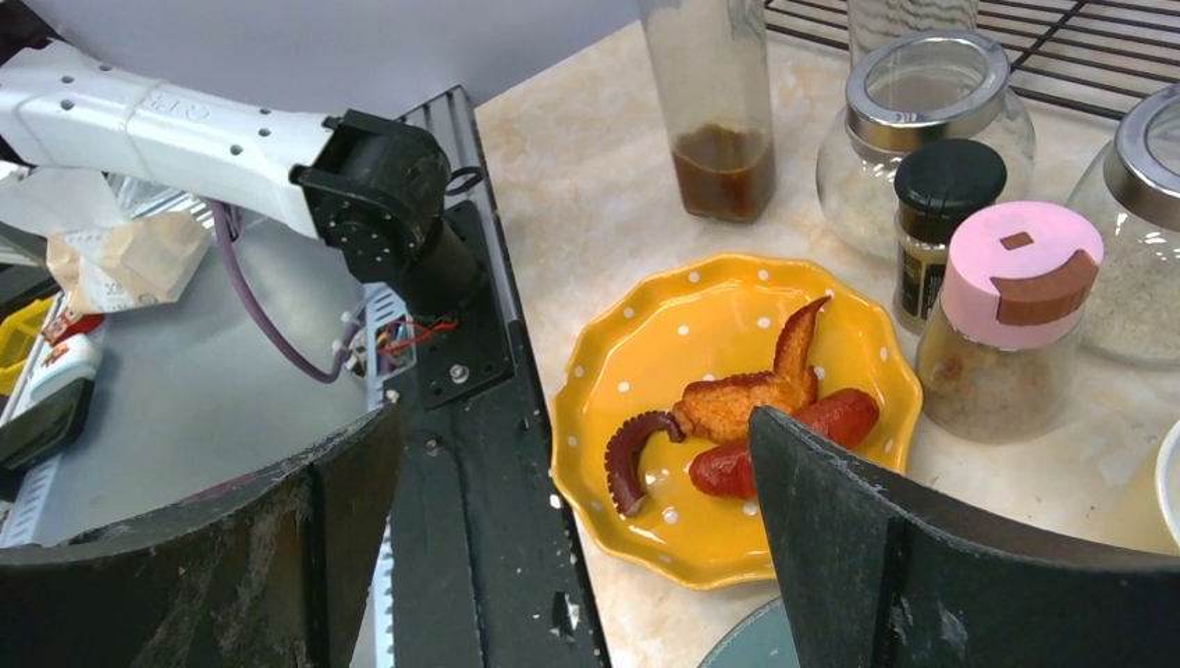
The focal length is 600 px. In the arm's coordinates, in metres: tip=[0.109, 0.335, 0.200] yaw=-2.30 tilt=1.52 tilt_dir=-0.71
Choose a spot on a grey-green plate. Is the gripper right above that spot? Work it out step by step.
Grey-green plate: at (756, 639)
Going straight down, the gripper lands at: (709, 590)
Error right in the picture: about 0.016 m
Error up in the picture: about -0.021 m
Picture right, in the arm's axes = (cos(yaw), sin(yaw)) = (cos(-2.30), sin(-2.30)) = (-0.666, -0.746)
Picture up, in the arm's axes = (-sin(yaw), cos(yaw)) = (0.746, -0.666)
Move = error right * picture right + error up * picture up = 0.016 * (-0.666, -0.746) + (-0.021) * (0.746, -0.666) = (-0.026, 0.002) m
Goal = tip + move = (0.109, 0.335) + (-0.026, 0.002) = (0.083, 0.337) m
Distance to move = sqrt((-0.026)^2 + 0.002^2) = 0.026 m
Lined up (within 0.02 m)? 0.026 >= 0.02, so no
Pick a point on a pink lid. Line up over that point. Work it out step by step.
Pink lid: at (1026, 247)
Going straight down, the gripper lands at: (709, 590)
Error right in the picture: about 0.145 m
Error up in the picture: about 0.083 m
Picture right, in the arm's axes = (cos(yaw), sin(yaw)) = (cos(-2.30), sin(-2.30)) = (-0.666, -0.746)
Picture up, in the arm's axes = (-sin(yaw), cos(yaw)) = (0.746, -0.666)
Move = error right * picture right + error up * picture up = 0.145 * (-0.666, -0.746) + 0.083 * (0.746, -0.666) = (-0.035, -0.163) m
Goal = tip + move = (0.109, 0.335) + (-0.035, -0.163) = (0.074, 0.172) m
Distance to move = sqrt((-0.035)^2 + (-0.163)^2) = 0.167 m
Lined up to begin with (within 0.02 m)? 0.167 >= 0.02, so no
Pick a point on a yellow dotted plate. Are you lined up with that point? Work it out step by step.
Yellow dotted plate: at (690, 330)
Going straight down, the gripper lands at: (709, 590)
Error right in the picture: about 0.006 m, ignoring height (the point only appears left of the landing spot because of the viewpoint)
Error up in the picture: about 0.154 m
Picture right, in the arm's axes = (cos(yaw), sin(yaw)) = (cos(-2.30), sin(-2.30)) = (-0.666, -0.746)
Picture up, in the arm's axes = (-sin(yaw), cos(yaw)) = (0.746, -0.666)
Move = error right * picture right + error up * picture up = 0.006 * (-0.666, -0.746) + 0.154 * (0.746, -0.666) = (0.111, -0.107) m
Goal = tip + move = (0.109, 0.335) + (0.111, -0.107) = (0.220, 0.228) m
Distance to move = sqrt(0.111^2 + (-0.107)^2) = 0.154 m
Lined up (within 0.02 m)? 0.154 >= 0.02, so no
